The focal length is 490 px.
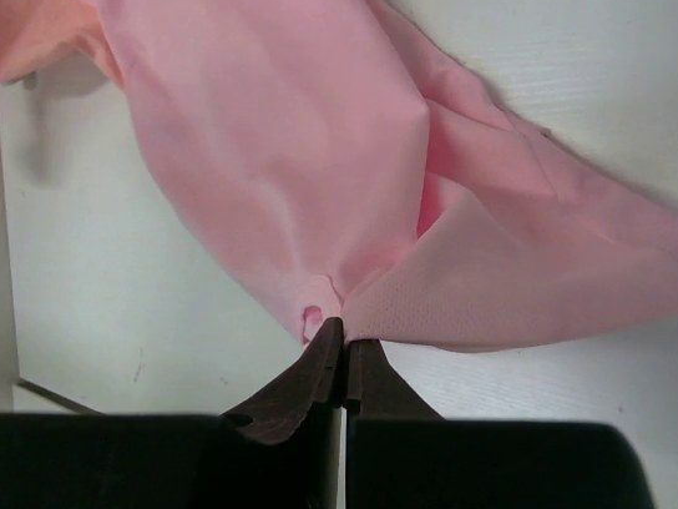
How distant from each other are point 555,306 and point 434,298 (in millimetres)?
69

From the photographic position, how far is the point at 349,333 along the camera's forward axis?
0.420ft

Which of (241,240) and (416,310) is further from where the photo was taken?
(241,240)

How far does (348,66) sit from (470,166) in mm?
94

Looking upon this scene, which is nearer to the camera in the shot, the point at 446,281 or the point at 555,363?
the point at 446,281

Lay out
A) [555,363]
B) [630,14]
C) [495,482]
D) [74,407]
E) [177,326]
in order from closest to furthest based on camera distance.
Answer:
[495,482] → [630,14] → [555,363] → [177,326] → [74,407]

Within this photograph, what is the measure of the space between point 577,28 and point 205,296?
0.34m

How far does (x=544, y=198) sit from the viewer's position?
0.815 ft

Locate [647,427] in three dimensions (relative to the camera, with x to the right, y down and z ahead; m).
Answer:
(0.162, 0.091, 0.243)

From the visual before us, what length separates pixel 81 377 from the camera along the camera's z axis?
0.57 m

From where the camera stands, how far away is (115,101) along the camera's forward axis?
0.48 metres

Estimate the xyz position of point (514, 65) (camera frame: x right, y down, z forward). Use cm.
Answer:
(9.8, -10.6, 27.0)

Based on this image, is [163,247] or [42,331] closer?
[163,247]

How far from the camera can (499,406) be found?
0.949 feet

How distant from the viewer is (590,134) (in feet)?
0.82

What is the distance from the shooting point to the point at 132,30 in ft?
1.28

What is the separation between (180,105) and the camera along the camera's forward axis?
370 mm

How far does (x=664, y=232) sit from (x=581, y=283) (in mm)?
51

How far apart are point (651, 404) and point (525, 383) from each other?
2.56 inches

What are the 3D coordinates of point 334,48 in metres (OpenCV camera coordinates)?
(-0.002, -0.122, 0.293)

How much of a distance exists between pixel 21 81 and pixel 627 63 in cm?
62.6

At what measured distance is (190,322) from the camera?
450 mm

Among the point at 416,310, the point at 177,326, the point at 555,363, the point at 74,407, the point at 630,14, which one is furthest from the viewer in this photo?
the point at 74,407
